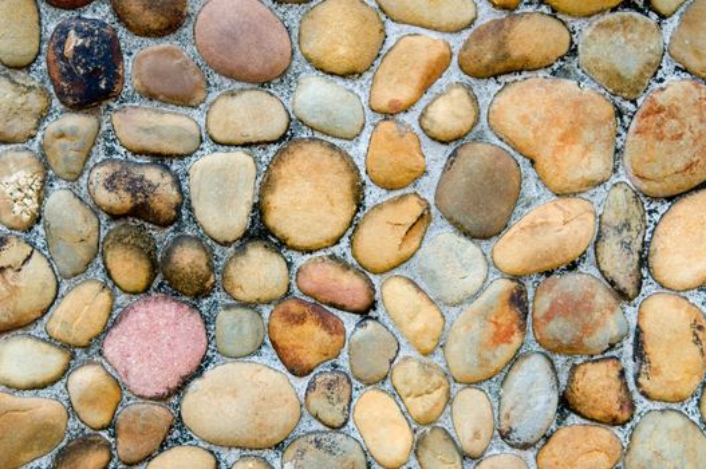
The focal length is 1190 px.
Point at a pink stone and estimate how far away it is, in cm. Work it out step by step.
Position in the image: (156, 345)
Edges: (126, 385), (188, 304)
Size in the image = √((188 − 126)² + (385 − 304)²) = 102 px
Actual size ≈ 9.3 cm
Distance from the camera = focal length × actual size / size in the image = 1190 × 9.3 / 102 = 108.5 cm
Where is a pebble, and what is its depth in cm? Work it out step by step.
Position in the image: (551, 126)
Edges: (501, 90), (611, 170)
Size in the image = √((611 − 501)² + (170 − 90)²) = 136 px
Actual size ≈ 12.5 cm
Distance from the camera = focal length × actual size / size in the image = 1190 × 12.5 / 136 = 109.4 cm
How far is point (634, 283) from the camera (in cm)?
110.1
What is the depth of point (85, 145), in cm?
107.6
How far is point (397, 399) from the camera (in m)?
1.107
